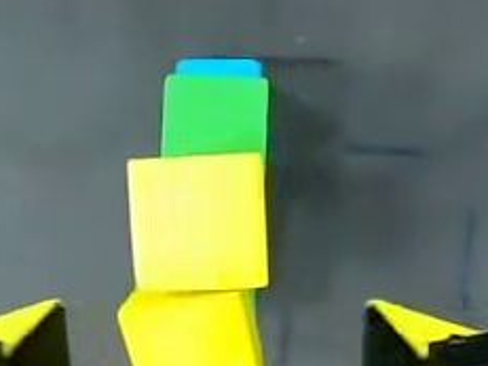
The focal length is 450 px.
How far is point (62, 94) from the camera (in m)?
0.19
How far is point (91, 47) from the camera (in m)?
0.19
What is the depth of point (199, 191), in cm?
9.8
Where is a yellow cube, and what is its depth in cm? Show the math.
Pixel: (197, 208)
Opposite edges: (194, 158), (202, 291)
Span in pixels = √((202 - 194)² + (291 - 158)²) = 133 px
Real span ≈ 3.0 cm
Distance from the camera = focal length · real span / span in pixels = 450 · 3.0 / 133 = 10.2 cm
